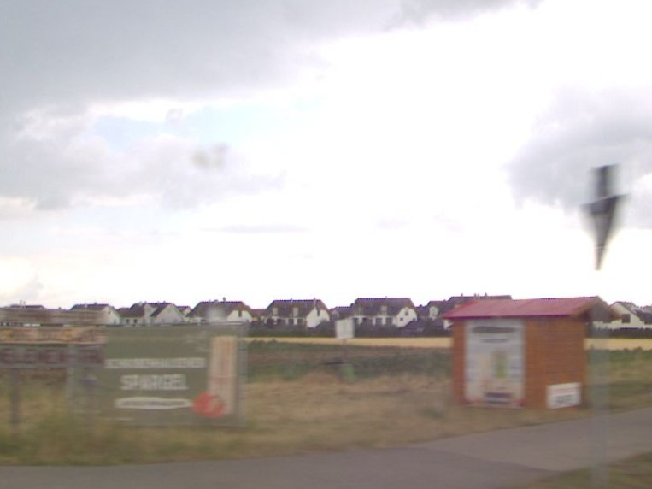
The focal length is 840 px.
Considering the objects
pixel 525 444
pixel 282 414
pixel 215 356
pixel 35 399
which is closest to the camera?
pixel 525 444

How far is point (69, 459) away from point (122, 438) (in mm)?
946

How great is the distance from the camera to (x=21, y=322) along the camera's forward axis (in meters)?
11.6

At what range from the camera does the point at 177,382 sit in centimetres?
1538

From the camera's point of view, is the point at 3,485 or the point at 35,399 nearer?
the point at 3,485

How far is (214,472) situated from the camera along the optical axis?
9415mm

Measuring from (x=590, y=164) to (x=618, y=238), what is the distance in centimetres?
78

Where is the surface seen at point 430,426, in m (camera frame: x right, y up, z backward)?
(1.91, -3.19, -15.01)

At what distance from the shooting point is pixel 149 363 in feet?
51.2

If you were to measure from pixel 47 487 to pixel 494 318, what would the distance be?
1137 cm

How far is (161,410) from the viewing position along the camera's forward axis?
50.4 feet

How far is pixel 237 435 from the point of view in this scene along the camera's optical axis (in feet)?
46.2

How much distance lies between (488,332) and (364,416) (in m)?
3.23

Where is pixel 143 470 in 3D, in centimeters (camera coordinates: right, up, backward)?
(-207, -249, -964)

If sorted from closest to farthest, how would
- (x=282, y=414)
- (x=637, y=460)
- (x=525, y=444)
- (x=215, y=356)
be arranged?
(x=637, y=460) < (x=525, y=444) < (x=215, y=356) < (x=282, y=414)

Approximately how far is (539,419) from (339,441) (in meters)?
4.95

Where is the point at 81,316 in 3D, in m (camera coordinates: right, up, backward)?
(-3.27, -0.96, -11.71)

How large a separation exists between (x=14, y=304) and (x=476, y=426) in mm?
7809

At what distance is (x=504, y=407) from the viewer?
17343 millimetres

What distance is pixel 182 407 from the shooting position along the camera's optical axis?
600 inches

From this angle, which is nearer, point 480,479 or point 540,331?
point 480,479

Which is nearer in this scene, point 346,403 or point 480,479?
point 480,479

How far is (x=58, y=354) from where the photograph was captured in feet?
38.1
